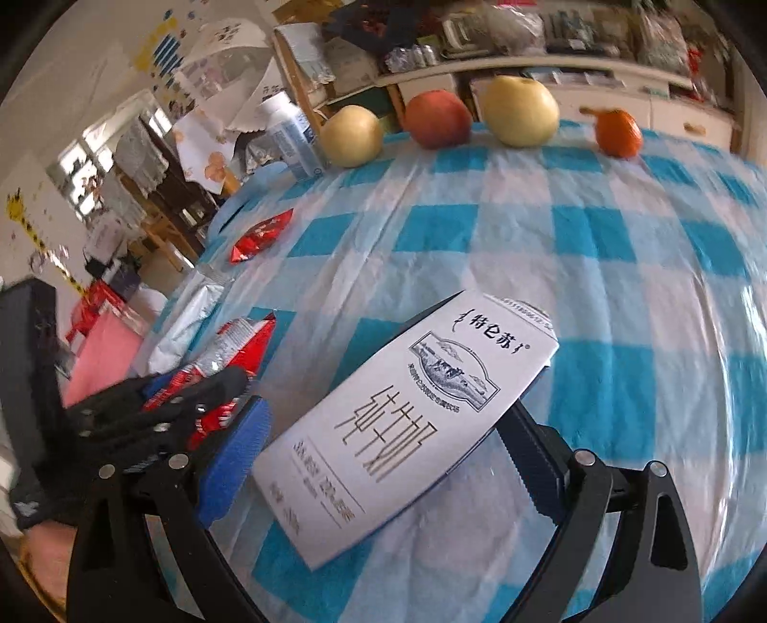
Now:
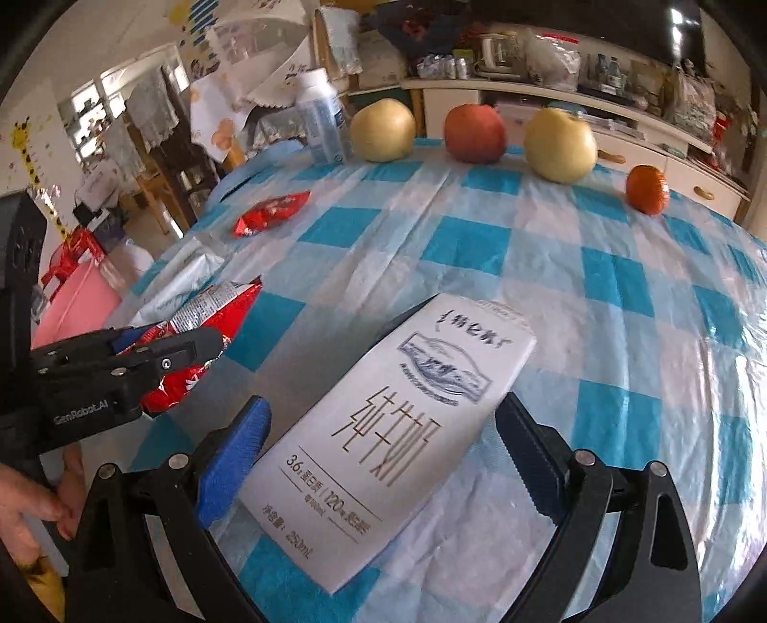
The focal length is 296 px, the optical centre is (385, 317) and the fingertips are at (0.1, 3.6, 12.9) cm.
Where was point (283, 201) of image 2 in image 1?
[270, 223]
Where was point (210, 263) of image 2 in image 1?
[212, 292]
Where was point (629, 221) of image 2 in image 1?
[603, 169]
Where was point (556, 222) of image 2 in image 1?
[524, 187]
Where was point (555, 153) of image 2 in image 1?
[514, 120]
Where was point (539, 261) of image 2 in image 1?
[506, 229]
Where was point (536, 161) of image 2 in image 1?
[498, 132]
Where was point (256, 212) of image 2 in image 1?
[247, 238]
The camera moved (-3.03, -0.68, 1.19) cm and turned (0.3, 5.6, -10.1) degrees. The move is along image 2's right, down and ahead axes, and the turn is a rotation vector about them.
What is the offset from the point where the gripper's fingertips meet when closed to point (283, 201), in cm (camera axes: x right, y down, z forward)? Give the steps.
Same point in image 1: (270, 223)
Lens distortion: large, but it mostly cancels out here
Corrected for the turn = (270, 223) rotated by (-0.3, -5.6, 10.1) degrees = (255, 199)
Shift in x = 255 - 283 = -28 px
Pixels from centre = 255 - 385 = -130 px
Depth = (focal length * move right - pixels from centre * move ahead) / shift = (296 * (-3.03) - (-130) * 1.19) / (-28) = (-896.88 - (-154.7)) / (-28) = -742.18 / (-28) = 26.5 cm
Right of the camera: about -10.1 cm
Down from the camera: about -11.5 cm
From the fingertips = (right, down, depth) - fingertips = (-10.1, -11.5, 26.5) - (0.1, 3.6, 12.9) = (-10.2, -15.1, 13.6) cm
Between the fingers? no
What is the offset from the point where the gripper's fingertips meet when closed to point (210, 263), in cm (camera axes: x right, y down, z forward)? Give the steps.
Same point in image 1: (212, 292)
Lens distortion: large, but it mostly cancels out here
Corrected for the turn = (212, 292) rotated by (-0.3, -5.6, 10.1) degrees = (179, 257)
Shift in x = 179 - 210 = -31 px
Pixels from centre = 179 - 385 = -206 px
Depth = (focal length * move right - pixels from centre * move ahead) / shift = (296 * (-3.03) - (-206) * 1.19) / (-31) = (-896.88 - (-245.14)) / (-31) = -651.74 / (-31) = 21.0 cm
Right of the camera: about -14.4 cm
Down from the camera: about -4.4 cm
From the fingertips = (right, down, depth) - fingertips = (-14.4, -4.4, 21.0) - (0.1, 3.6, 12.9) = (-14.5, -8.0, 8.1) cm
Between the fingers? no
